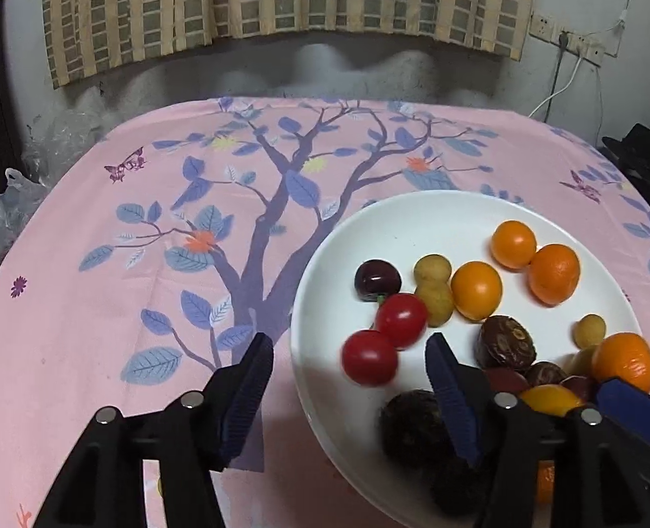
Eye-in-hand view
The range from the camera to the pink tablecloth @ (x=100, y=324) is 0.186 m.
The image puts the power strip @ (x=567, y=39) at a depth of 0.548 m.
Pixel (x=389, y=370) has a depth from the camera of 0.148 m.
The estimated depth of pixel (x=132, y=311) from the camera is 0.197 m.
